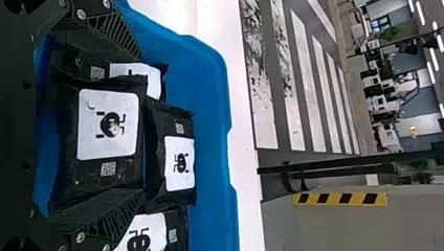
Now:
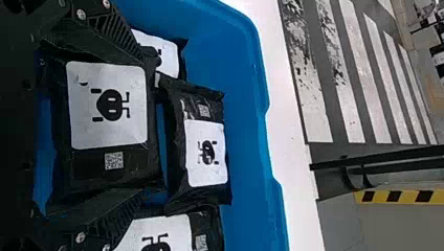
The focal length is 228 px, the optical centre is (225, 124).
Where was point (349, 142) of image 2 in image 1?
[291, 149]
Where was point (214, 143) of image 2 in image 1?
[186, 155]
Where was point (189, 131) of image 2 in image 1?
[168, 145]
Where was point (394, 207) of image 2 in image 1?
[322, 207]
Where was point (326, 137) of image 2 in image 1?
[272, 144]
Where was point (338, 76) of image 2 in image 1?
[287, 89]
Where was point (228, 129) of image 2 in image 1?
[197, 142]
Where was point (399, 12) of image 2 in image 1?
[340, 38]
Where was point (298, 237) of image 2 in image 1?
[245, 232]
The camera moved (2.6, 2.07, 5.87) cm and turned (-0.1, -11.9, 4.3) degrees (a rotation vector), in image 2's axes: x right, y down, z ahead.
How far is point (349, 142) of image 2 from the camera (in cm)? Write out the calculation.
Same point in image 1: (291, 149)
Lens distortion: small
Corrected for the turn = (291, 149) rotated by (0.1, 11.9, -4.3) degrees = (348, 143)
Parallax in x = 348 − 349 = -1 px, too small to triangulate
Depth by eye ≈ 223.5 cm
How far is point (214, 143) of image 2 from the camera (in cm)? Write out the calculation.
Same point in image 1: (186, 155)
Lens distortion: small
Corrected for the turn = (186, 155) rotated by (0.1, 11.9, -4.3) degrees = (236, 155)
Parallax in x = 236 − 214 = 22 px
Pixels from centre = 236 − 225 = 11 px
Depth = (focal length × move right − pixels from centre × move ahead) ÷ parallax = (228 × 2.6 − 11 × 5.87) ÷ 22 = (592.8 − 64.57) ÷ 22 = 528.23 ÷ 22 = 24.0 cm
